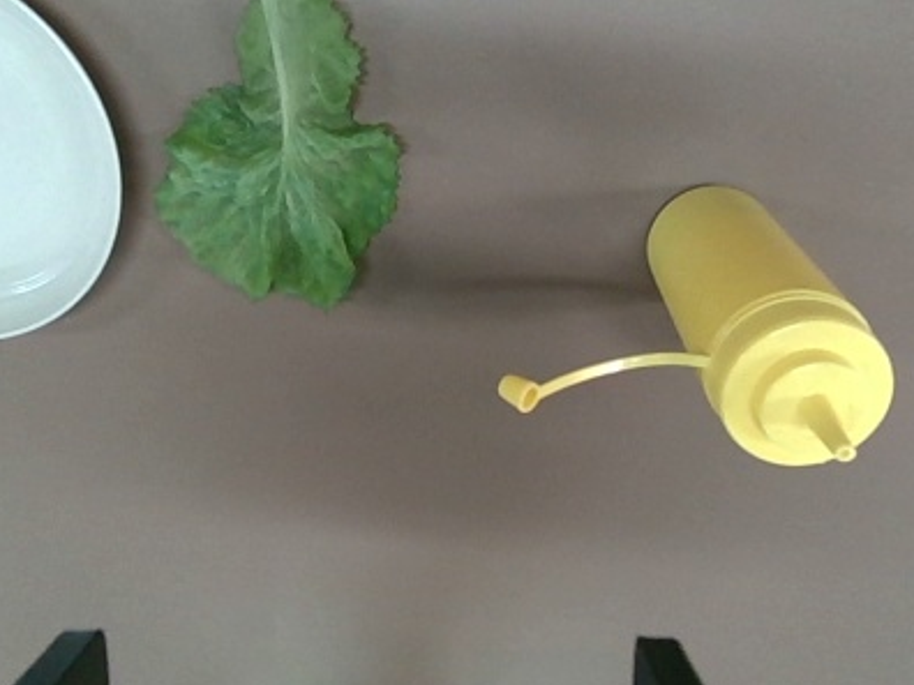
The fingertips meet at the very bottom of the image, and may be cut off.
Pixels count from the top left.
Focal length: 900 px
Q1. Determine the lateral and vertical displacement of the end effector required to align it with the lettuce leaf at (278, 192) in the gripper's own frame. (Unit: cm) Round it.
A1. left 7 cm, up 10 cm

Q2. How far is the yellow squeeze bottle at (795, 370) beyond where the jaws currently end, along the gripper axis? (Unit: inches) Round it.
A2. 6 in

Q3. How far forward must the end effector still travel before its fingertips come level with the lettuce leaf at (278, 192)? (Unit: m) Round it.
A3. 0.30 m

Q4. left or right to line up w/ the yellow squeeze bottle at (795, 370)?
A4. right

